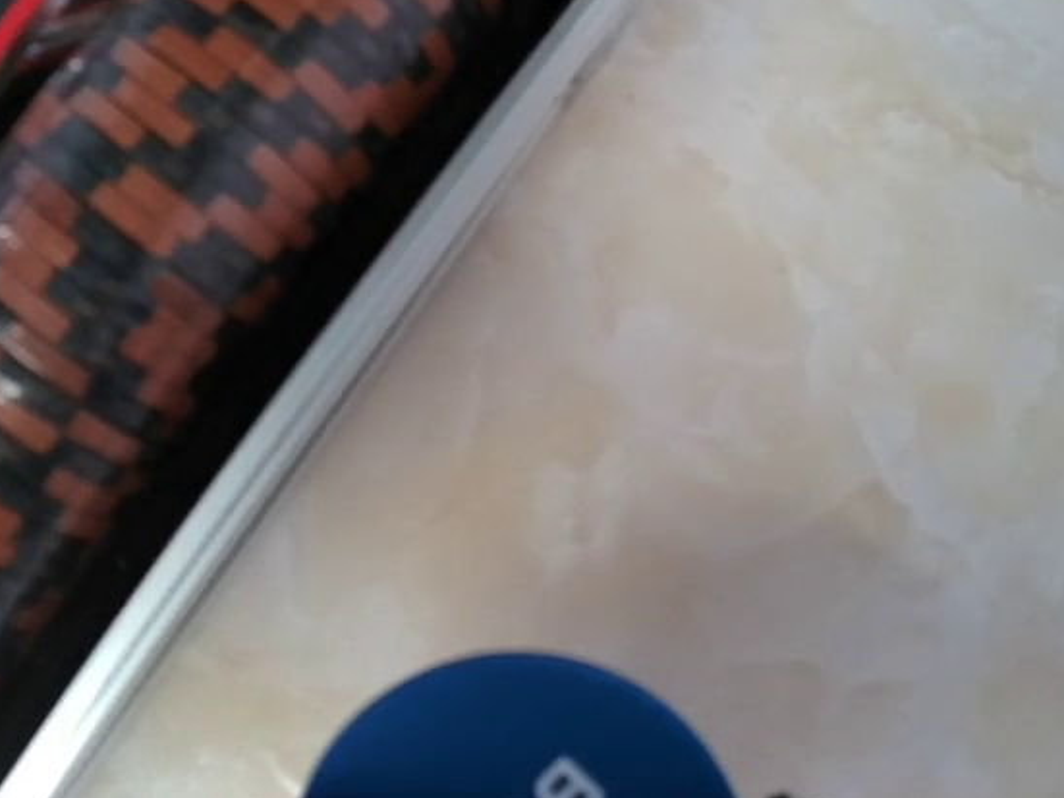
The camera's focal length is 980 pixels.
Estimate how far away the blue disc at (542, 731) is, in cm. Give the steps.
Actual size: about 3.5 cm
Opposite edges: (344, 731), (692, 731)
Size in pixels = 692 - 344 = 348 px
Distance from the camera = focal length * actual size / size in pixels = 980 * 3.5 / 348 = 9.9 cm
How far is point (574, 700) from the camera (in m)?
0.10
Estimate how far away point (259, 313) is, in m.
0.11
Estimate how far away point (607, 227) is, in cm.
14.6
